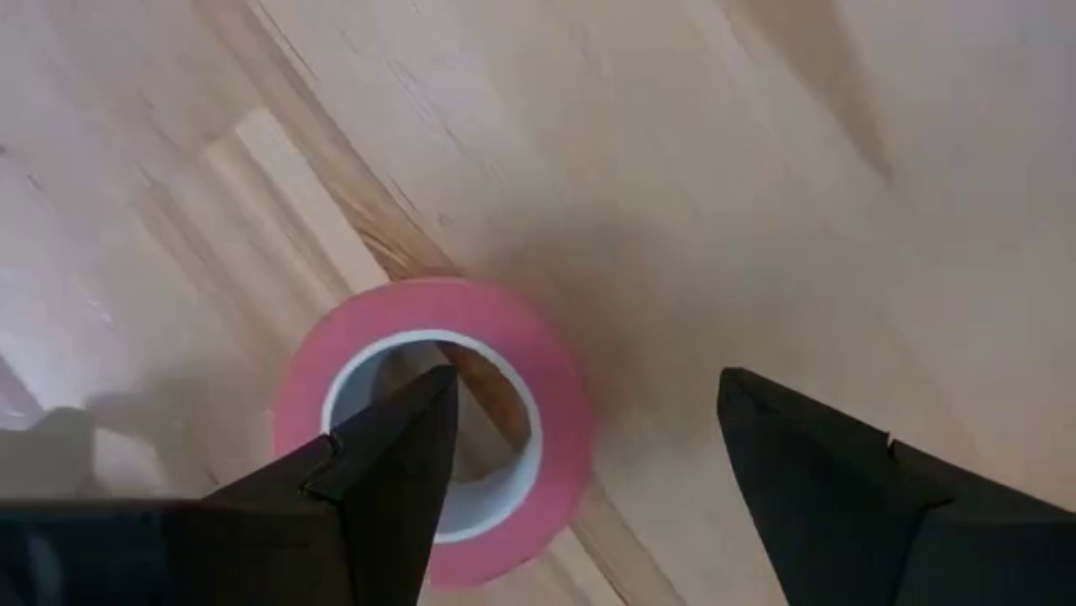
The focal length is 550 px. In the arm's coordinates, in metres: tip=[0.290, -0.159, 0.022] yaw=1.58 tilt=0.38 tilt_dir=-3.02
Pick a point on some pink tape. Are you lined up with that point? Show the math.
Pink tape: at (562, 399)
Spot straight below the gripper: (592, 403)
Offset right in the picture ≈ -0.006 m
Offset up in the picture ≈ 0.002 m
Picture right, in the arm's axes = (cos(yaw), sin(yaw)) = (cos(1.58), sin(1.58)) = (-0.009, 1.000)
Picture up, in the arm's axes = (-sin(yaw), cos(yaw)) = (-1.000, -0.009)
Move = offset right · picture right + offset up · picture up = -0.006 · (-0.009, 1.000) + 0.002 · (-1.000, -0.009) = (-0.002, -0.006) m
New position = tip + move = (0.290, -0.159) + (-0.002, -0.006) = (0.288, -0.165) m
Length of the move = √((-0.002)² + (-0.006)²) = 0.006 m
Lined up (within 0.02 m)? 0.006 < 0.02, so yes
